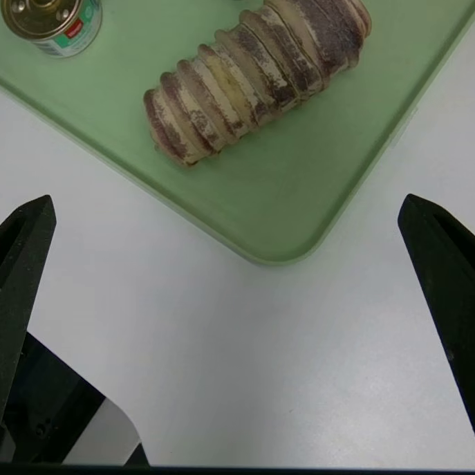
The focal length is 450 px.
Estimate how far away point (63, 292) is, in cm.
33.8
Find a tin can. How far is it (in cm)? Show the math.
Location: (52, 14)
Opposite edges: (3, 17), (101, 17)
Apparent size = 101 - 3 = 98 px
True size ≈ 7.0 cm
Depth = focal length * true size / apparent size = 450 * 7.0 / 98 = 32.1 cm
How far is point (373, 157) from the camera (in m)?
0.291
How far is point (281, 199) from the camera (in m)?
0.303
